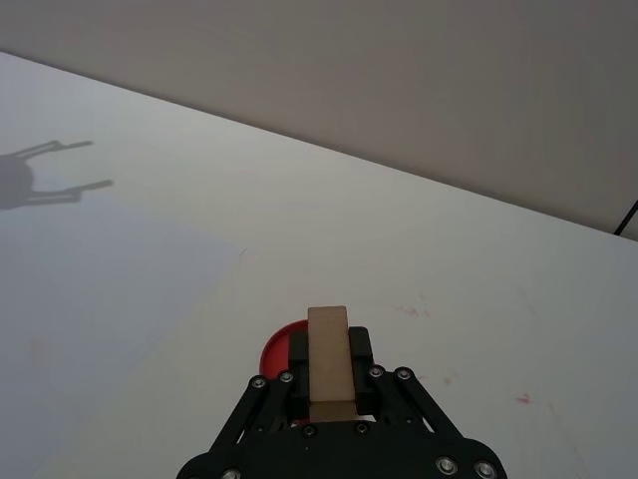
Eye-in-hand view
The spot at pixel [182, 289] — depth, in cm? 26.6 centimeters
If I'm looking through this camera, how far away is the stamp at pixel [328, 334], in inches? 6.3 inches
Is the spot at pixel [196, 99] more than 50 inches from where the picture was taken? nope
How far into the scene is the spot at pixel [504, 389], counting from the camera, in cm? 22.9 centimeters
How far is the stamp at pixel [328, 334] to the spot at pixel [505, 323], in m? 0.165 meters
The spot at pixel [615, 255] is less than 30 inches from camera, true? yep
